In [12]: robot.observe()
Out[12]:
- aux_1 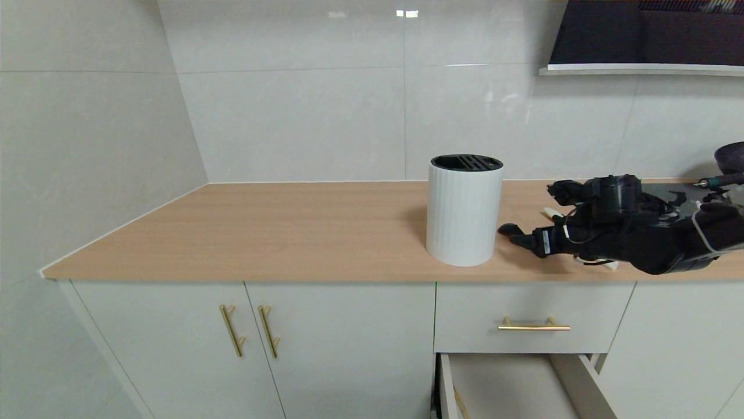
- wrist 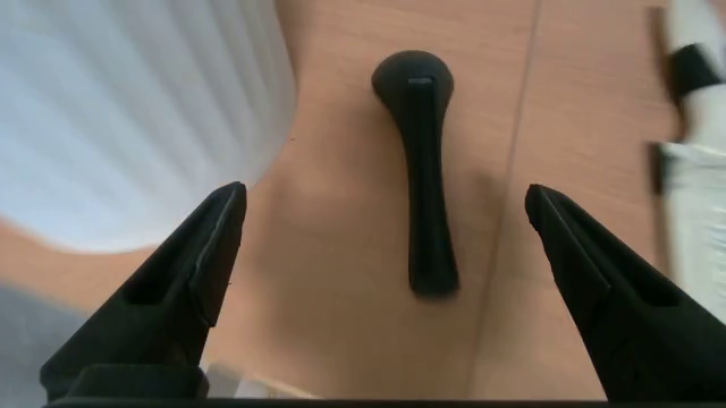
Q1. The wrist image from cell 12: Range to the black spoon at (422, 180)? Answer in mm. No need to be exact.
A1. About 180 millimetres.

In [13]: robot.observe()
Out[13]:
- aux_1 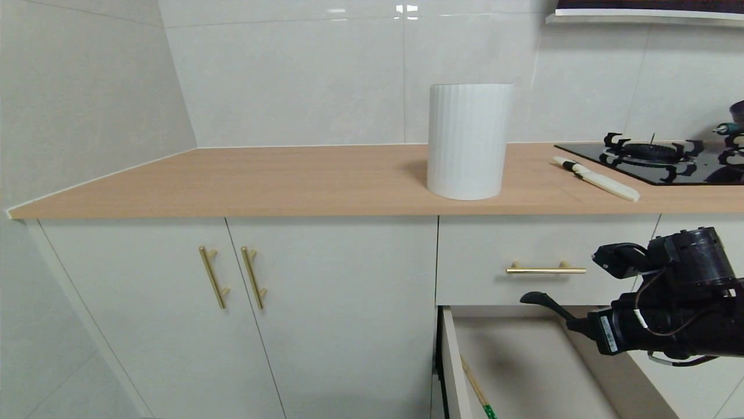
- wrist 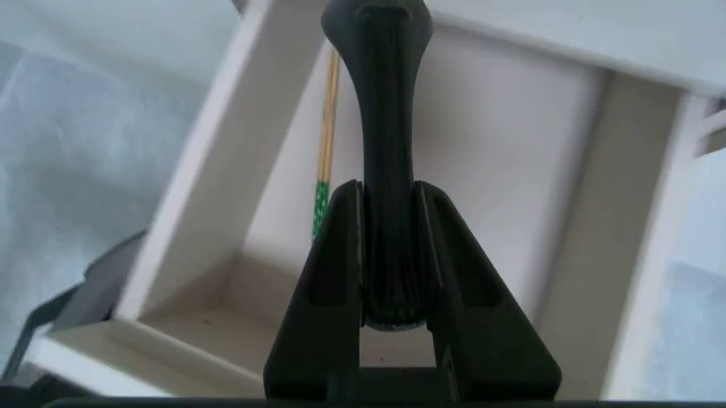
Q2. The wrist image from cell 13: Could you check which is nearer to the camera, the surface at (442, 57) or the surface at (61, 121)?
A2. The surface at (442, 57).

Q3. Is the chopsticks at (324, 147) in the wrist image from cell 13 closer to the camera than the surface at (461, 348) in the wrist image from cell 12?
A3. Nope.

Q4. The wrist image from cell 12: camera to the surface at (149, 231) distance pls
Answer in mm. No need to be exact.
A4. About 178 millimetres.

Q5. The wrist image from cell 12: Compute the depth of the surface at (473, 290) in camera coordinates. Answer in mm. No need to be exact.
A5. About 160 millimetres.

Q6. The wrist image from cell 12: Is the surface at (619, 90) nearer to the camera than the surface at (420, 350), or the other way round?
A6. The surface at (420, 350).

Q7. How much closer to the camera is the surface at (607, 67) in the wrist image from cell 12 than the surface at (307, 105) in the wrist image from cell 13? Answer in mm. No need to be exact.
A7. 226 millimetres.

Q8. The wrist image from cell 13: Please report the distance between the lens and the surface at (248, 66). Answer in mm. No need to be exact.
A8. About 329 millimetres.

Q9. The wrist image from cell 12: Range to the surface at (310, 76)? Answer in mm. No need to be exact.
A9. About 226 millimetres.

